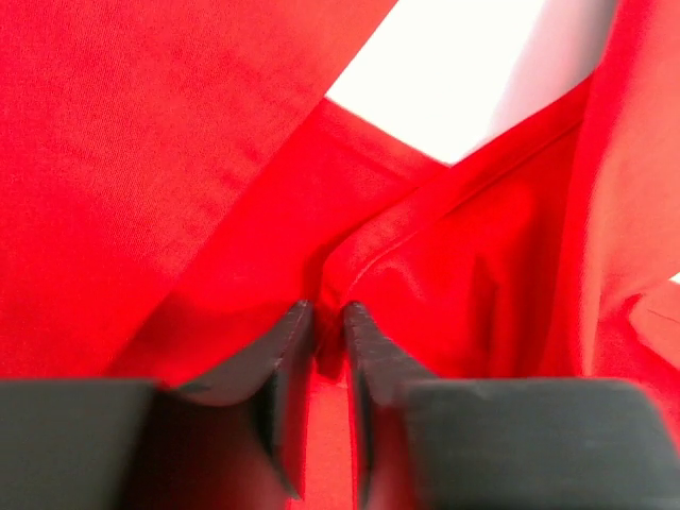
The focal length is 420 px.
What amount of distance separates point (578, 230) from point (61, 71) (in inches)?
7.52

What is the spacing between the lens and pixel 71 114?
12.5cm

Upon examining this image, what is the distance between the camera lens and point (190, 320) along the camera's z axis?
0.153 metres

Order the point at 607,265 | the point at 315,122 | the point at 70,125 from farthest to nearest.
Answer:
1. the point at 607,265
2. the point at 315,122
3. the point at 70,125

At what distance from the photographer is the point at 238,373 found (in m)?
0.081

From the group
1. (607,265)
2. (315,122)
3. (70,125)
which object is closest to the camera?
(70,125)

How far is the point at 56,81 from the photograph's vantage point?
12.3cm

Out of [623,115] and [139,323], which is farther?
[623,115]

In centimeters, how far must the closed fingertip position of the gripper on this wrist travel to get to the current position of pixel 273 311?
2.3

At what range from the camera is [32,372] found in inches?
5.03

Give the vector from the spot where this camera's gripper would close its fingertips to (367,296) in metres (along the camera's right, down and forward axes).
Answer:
(0.015, -0.002, 0.013)

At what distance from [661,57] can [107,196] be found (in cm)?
21.5

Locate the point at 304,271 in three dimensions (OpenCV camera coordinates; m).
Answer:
(-0.015, 0.004, 0.160)

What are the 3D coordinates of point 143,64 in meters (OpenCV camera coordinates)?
(-0.063, -0.062, 0.129)

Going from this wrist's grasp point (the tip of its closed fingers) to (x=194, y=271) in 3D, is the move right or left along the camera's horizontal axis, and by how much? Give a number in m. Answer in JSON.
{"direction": "left", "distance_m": 0.047}

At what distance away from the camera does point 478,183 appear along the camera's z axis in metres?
0.172

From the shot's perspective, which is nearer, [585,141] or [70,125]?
[70,125]

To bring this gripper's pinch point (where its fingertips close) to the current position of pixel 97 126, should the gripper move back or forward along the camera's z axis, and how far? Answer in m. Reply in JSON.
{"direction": "back", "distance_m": 0.022}

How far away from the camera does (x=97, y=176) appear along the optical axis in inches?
5.04

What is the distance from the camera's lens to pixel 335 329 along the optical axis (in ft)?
0.502

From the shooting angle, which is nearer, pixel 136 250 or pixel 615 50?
pixel 136 250

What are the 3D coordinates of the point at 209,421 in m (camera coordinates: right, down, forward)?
(-0.014, 0.017, 0.044)

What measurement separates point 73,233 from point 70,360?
40mm

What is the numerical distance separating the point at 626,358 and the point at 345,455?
0.147 metres

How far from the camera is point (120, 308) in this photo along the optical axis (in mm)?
132

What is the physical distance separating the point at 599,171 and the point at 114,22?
0.601ft
